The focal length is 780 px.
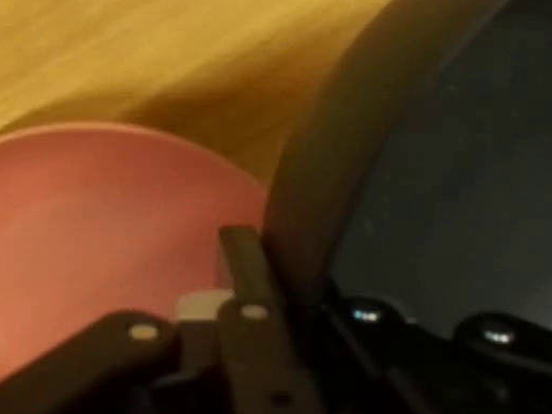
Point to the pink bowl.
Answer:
(42,258)

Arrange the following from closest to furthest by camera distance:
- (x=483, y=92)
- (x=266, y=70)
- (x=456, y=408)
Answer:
(x=456, y=408) < (x=483, y=92) < (x=266, y=70)

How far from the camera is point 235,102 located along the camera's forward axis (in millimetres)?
319

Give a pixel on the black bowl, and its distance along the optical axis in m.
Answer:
[545,162], 0.223 m

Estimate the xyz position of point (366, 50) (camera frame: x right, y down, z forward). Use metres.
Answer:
(0.016, -0.030, 0.154)

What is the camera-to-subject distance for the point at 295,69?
32.0 cm

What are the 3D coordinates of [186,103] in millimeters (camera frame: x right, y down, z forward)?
(-36, -42, 314)

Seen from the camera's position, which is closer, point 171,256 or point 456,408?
point 456,408

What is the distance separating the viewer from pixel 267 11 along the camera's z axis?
0.31m

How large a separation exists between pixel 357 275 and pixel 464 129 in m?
0.05

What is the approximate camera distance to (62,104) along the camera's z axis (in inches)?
11.94

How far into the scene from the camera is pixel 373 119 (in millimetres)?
136

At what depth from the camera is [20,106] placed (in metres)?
0.30

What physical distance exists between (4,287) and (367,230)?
16.4 centimetres

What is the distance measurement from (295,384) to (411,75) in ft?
0.18

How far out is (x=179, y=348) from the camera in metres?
0.12

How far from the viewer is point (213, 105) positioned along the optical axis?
0.32 metres

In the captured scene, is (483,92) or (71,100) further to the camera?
(71,100)

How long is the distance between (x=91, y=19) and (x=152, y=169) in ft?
0.21
